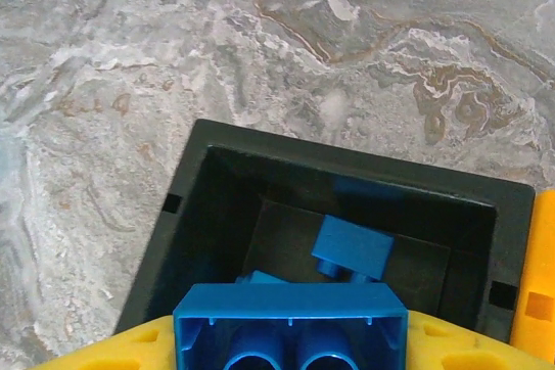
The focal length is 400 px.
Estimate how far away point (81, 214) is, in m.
0.248
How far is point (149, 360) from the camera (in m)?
0.070
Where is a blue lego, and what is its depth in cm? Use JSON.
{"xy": [274, 355], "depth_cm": 7.8}
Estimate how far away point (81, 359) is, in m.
0.069
